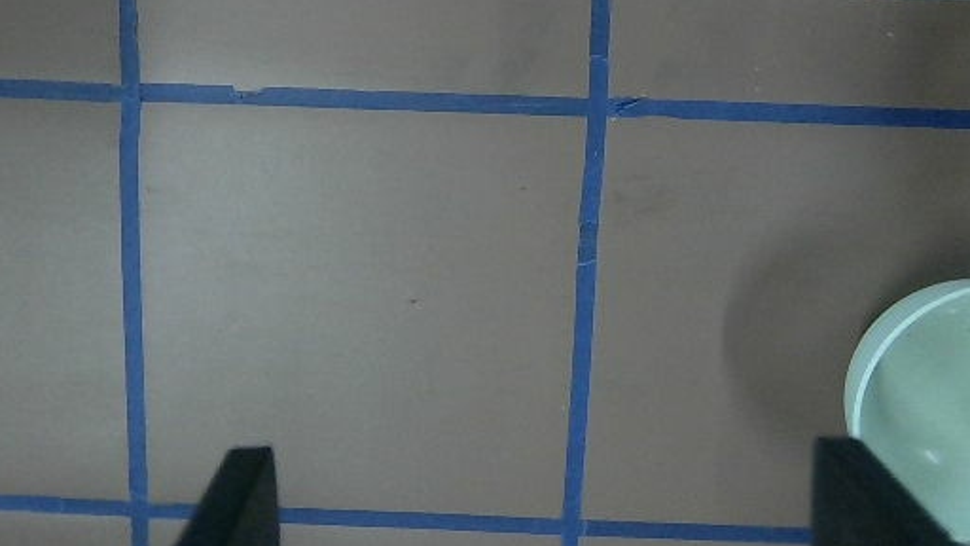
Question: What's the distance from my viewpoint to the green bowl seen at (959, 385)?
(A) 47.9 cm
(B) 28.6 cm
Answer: A

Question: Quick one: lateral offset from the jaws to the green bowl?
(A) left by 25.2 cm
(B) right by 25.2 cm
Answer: B

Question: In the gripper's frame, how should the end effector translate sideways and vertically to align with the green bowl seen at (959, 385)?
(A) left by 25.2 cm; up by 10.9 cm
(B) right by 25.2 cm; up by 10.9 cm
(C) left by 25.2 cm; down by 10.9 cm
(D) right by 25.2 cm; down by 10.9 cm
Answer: D

